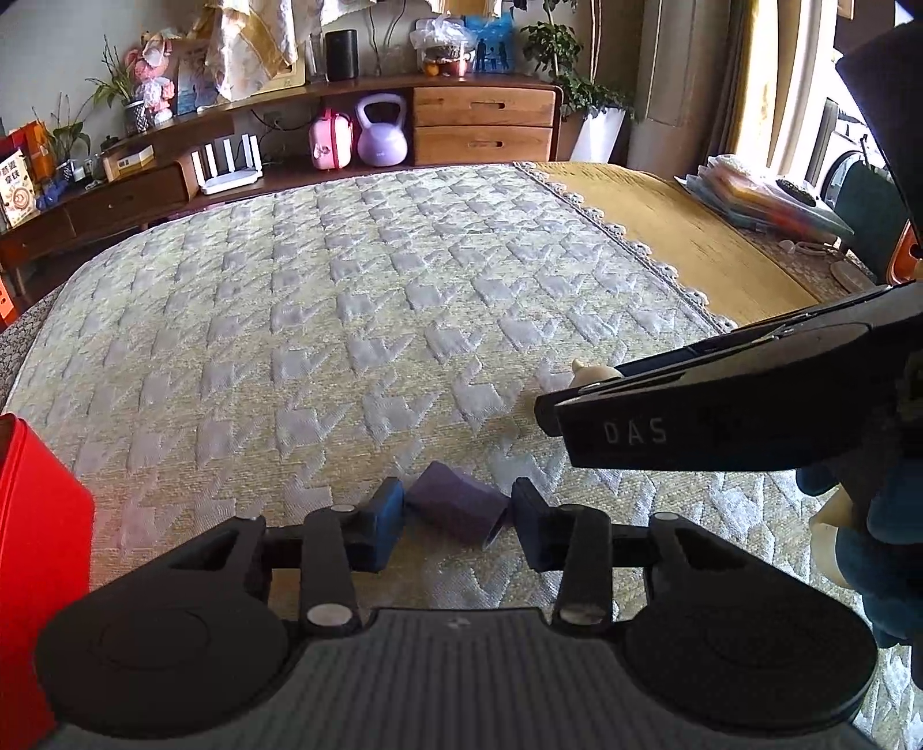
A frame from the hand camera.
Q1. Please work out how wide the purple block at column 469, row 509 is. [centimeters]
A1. 2.2

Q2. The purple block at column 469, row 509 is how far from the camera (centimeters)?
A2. 14.9

